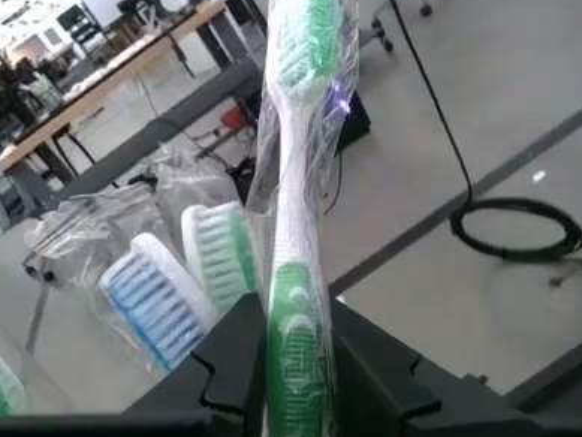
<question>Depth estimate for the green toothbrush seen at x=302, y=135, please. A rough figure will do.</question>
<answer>0.1 m</answer>
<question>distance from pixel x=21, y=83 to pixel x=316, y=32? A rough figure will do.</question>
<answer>2.5 m</answer>
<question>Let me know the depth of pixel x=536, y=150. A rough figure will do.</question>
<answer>1.7 m</answer>
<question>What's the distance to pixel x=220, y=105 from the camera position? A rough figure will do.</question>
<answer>2.5 m</answer>
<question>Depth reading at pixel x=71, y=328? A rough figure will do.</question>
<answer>2.3 m</answer>
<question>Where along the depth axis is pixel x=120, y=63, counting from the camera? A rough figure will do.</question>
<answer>2.1 m</answer>
